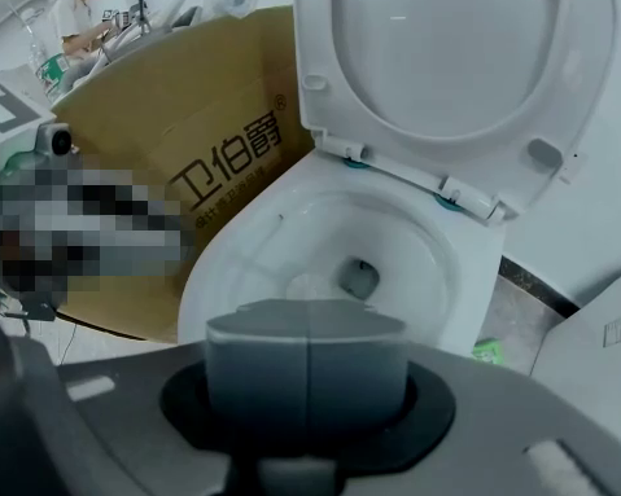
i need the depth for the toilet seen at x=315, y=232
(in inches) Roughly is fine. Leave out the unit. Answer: 15
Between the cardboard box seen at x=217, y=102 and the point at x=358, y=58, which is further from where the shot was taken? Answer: cardboard box seen at x=217, y=102
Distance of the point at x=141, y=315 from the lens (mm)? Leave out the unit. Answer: 338
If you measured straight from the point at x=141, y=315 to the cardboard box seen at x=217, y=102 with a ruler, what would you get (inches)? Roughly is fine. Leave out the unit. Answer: 18
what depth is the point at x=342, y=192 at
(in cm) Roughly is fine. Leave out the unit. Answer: 32
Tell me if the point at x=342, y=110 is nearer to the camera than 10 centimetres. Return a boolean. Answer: false
